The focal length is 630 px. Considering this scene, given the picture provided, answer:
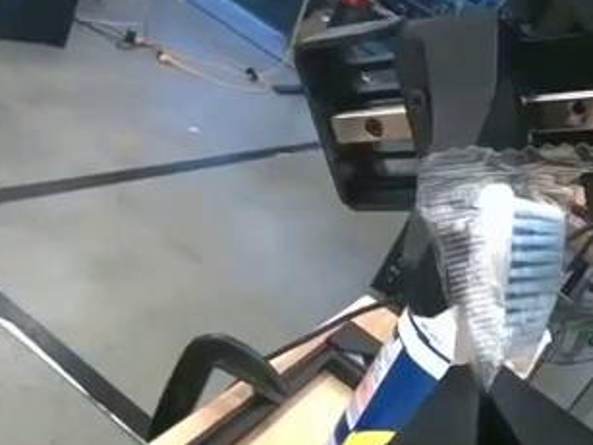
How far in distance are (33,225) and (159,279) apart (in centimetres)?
41.9

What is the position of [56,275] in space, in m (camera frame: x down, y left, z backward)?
(0.165, 0.700, -2.040)

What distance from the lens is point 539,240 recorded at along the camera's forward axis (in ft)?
0.319

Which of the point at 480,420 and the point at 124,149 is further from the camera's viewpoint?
the point at 124,149

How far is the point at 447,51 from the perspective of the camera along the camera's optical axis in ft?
0.474

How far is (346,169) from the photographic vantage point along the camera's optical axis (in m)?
0.206

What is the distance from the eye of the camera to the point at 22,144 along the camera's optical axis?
261.5 centimetres

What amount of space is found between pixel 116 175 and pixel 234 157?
2.462 ft

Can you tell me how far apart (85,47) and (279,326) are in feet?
7.354

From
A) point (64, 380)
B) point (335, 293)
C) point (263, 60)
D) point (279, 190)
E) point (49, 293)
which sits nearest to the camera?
point (64, 380)

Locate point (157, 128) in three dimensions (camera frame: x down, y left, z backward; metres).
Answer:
(-0.441, 0.638, -3.216)

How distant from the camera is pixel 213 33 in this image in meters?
5.009

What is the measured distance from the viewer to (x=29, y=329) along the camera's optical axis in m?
1.806

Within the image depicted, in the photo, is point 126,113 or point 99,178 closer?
point 99,178

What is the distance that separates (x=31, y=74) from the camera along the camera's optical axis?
317.0 centimetres

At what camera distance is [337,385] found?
0.647 m

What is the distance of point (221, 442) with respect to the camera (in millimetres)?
515

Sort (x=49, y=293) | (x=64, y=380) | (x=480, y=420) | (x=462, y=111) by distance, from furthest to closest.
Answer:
(x=49, y=293) > (x=64, y=380) > (x=462, y=111) > (x=480, y=420)

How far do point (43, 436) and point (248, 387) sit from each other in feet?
3.782

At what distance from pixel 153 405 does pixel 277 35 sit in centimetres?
390.5

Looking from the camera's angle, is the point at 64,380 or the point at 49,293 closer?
the point at 64,380

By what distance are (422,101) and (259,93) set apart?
4284 millimetres

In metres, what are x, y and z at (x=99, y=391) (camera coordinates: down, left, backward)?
(0.437, 0.494, -1.705)
